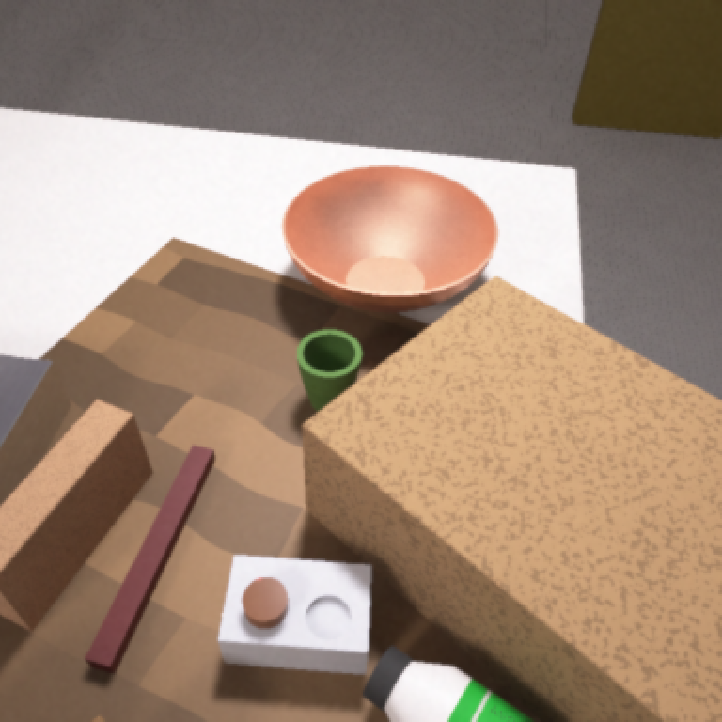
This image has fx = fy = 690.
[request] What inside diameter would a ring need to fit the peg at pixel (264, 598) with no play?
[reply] 25 mm
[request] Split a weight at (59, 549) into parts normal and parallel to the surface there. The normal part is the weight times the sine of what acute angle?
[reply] 0 deg
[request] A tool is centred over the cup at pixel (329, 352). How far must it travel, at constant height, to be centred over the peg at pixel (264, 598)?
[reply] 181 mm
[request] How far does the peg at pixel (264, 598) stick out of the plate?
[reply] 11 mm
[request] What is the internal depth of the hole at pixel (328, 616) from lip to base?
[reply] 5 mm
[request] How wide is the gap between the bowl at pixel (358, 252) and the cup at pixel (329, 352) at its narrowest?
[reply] 34 mm
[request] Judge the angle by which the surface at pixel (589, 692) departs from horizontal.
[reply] 90 deg
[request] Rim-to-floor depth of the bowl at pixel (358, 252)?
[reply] 62 mm
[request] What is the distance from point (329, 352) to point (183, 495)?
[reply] 148 mm
